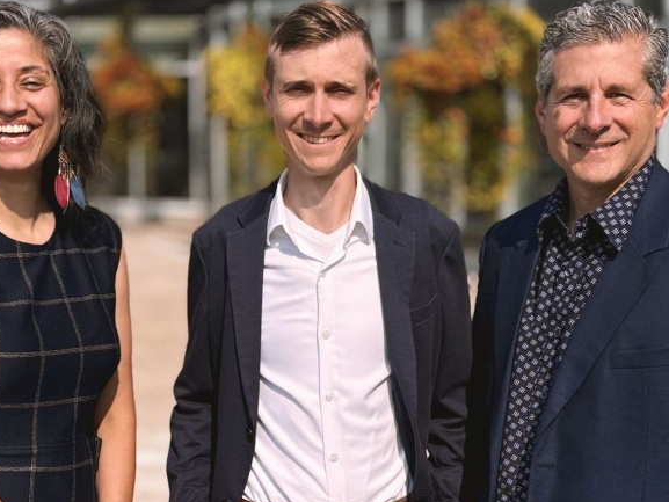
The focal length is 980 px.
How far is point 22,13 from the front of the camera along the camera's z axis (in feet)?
7.00

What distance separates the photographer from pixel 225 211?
2.54 metres

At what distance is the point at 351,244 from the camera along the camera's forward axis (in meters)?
2.44

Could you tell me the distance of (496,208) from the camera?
12440 mm

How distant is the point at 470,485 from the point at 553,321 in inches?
21.7

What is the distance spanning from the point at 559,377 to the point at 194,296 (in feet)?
3.17

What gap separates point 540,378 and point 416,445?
1.23ft

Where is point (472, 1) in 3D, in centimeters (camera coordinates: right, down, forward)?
(153, -277, 1094)

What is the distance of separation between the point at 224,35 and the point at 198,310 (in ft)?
59.6

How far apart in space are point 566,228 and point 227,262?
821 millimetres

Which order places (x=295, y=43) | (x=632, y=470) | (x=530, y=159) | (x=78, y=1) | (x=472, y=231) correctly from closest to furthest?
(x=632, y=470)
(x=295, y=43)
(x=530, y=159)
(x=472, y=231)
(x=78, y=1)

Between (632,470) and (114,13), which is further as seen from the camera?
(114,13)

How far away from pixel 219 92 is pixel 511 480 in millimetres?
13951

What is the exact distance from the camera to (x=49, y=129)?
2.17m

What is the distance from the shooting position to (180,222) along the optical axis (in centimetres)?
1996

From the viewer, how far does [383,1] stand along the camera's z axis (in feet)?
52.3

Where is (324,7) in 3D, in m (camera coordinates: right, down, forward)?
(-0.03, -0.58, 2.35)

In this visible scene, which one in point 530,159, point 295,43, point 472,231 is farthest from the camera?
point 472,231

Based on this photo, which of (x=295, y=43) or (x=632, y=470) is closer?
(x=632, y=470)

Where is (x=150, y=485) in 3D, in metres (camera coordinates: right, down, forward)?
(-0.99, 1.26, 5.20)

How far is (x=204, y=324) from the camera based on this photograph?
2457 millimetres

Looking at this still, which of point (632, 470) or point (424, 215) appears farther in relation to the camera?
point (424, 215)

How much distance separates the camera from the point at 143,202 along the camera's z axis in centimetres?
2044
